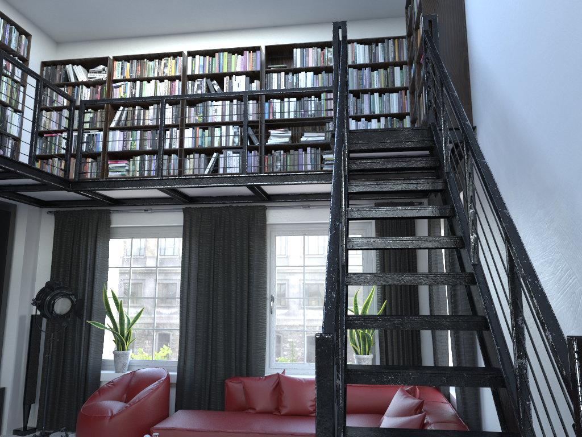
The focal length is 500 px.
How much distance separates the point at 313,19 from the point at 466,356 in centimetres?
401

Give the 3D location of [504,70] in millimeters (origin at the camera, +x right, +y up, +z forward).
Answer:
(1108, 662, 2608)

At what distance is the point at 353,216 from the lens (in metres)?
2.62

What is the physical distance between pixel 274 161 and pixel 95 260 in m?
2.30

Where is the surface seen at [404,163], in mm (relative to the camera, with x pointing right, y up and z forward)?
(679, 210, 3001)

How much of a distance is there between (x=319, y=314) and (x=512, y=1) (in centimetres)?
376

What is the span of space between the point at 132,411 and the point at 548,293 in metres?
3.73

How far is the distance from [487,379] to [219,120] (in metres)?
4.34

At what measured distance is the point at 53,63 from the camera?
601cm

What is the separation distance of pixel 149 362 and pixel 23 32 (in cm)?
377

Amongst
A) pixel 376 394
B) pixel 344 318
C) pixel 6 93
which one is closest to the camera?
pixel 344 318

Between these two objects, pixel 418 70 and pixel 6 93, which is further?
pixel 6 93

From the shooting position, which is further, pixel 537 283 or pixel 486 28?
pixel 486 28

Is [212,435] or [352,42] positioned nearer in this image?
[212,435]

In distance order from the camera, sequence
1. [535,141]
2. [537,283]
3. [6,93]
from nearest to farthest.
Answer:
[537,283]
[535,141]
[6,93]

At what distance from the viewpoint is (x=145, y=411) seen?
178 inches

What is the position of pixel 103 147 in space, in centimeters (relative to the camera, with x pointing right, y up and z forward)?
(-211, 58, 567)

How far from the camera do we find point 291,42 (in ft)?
19.2

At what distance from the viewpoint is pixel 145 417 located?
4.50 meters

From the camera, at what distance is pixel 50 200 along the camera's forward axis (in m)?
5.85

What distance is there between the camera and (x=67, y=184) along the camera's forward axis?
192 inches

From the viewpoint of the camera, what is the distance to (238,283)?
535cm

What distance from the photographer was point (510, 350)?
2.65 m
